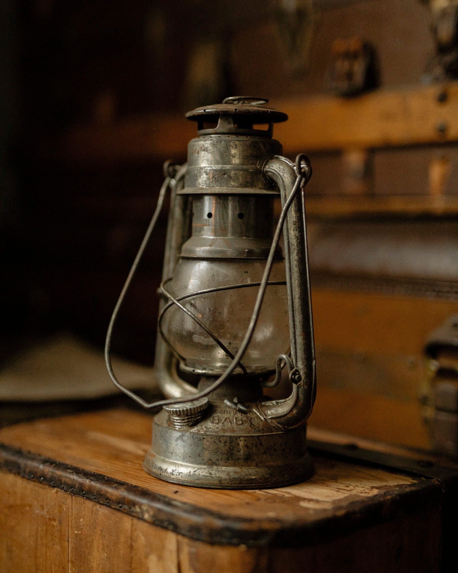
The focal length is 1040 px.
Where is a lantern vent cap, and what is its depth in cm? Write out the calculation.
Location: (236, 116)
Opposite edges: (188, 118), (286, 115)
Size in the image = sqrt((286 - 188)^2 + (118 - 115)^2) = 98 px
Actual size ≈ 6.6 cm
Distance from the camera = focal length * actual size / size in the image = 1040 * 6.6 / 98 = 70.0 cm
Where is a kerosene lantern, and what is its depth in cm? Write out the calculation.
Location: (231, 309)
Opposite edges: (228, 486), (237, 100)
Size in the image = sqrt((237 - 228)^2 + (486 - 100)^2) = 386 px
Actual size ≈ 25.8 cm
Distance from the camera = focal length * actual size / size in the image = 1040 * 25.8 / 386 = 69.5 cm
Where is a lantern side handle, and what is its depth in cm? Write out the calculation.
Location: (297, 299)
Opposite edges: (297, 157), (297, 425)
Size in the image = 425 - 157 = 268 px
Actual size ≈ 17.1 cm
Distance from the camera = focal length * actual size / size in the image = 1040 * 17.1 / 268 = 66.4 cm
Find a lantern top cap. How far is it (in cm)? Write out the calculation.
Location: (241, 109)
Opposite edges: (188, 112), (286, 115)
Size in the image = sqrt((286 - 188)^2 + (115 - 112)^2) = 98 px
Actual size ≈ 6.5 cm
Distance from the camera = focal length * actual size / size in the image = 1040 * 6.5 / 98 = 69.0 cm
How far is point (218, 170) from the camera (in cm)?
69.2
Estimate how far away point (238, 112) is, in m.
0.680
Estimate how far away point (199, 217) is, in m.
0.714
